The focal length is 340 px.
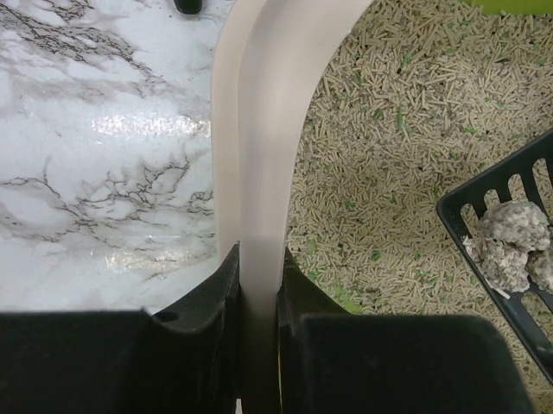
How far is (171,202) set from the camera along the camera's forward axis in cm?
23.2

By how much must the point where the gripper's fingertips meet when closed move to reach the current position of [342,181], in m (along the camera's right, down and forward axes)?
(0.049, -0.038, 0.076)

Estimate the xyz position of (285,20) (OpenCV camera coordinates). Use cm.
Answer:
(0.2, -4.7, 8.2)

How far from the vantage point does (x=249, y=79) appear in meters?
0.091

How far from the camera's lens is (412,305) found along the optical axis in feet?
0.825

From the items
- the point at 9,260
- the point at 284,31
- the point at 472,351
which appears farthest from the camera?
the point at 9,260

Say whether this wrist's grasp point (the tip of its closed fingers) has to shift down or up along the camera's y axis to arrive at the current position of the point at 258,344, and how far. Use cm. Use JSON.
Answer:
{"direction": "down", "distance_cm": 2.2}

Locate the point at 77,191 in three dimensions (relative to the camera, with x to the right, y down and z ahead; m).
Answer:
(-0.136, -0.014, 0.226)

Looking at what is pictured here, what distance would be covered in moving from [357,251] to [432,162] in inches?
3.08

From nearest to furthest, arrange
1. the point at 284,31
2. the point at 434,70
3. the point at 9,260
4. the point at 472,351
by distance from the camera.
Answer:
the point at 472,351 < the point at 284,31 < the point at 434,70 < the point at 9,260

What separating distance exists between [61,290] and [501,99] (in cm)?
32.5

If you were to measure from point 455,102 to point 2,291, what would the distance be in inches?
13.02

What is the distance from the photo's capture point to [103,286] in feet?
0.779

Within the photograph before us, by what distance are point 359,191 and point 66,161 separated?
19.5cm

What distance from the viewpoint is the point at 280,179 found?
0.094 metres

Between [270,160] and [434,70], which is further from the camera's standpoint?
[434,70]

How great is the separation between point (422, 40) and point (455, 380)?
0.219 metres

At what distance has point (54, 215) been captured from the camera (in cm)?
22.7

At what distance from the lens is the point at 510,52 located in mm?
211

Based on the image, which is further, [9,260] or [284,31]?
[9,260]

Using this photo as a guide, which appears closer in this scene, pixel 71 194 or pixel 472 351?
pixel 472 351

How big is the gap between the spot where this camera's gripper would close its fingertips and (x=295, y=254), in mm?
93

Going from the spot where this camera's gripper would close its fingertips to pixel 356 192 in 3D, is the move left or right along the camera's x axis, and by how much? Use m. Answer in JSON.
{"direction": "right", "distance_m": 0.058}

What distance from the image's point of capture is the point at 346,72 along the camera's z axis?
0.654ft

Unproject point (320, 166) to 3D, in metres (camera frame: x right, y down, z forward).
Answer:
(0.027, -0.029, 0.220)

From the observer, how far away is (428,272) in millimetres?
245

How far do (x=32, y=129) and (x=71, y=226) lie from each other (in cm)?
6.7
